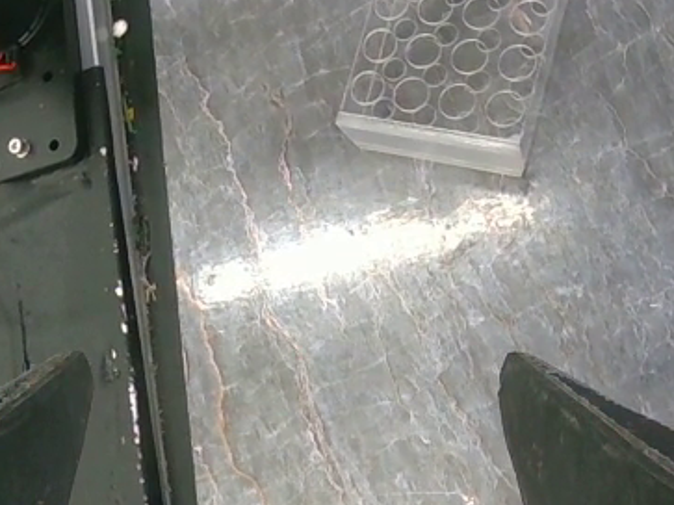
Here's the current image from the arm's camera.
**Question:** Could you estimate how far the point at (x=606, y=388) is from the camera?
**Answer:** 0.288 metres.

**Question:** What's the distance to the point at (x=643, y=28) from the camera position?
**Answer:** 0.307 metres.

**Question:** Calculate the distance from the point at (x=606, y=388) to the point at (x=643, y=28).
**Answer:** 0.149 metres.

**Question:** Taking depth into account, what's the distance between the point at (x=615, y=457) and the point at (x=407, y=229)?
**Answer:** 0.229 metres.

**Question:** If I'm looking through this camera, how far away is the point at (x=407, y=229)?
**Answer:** 0.323 metres.

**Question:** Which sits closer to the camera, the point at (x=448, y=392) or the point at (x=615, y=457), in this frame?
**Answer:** The point at (x=615, y=457).

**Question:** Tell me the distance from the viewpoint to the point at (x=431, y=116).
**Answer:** 0.302 metres.

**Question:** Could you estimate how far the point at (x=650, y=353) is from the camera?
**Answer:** 0.286 metres.

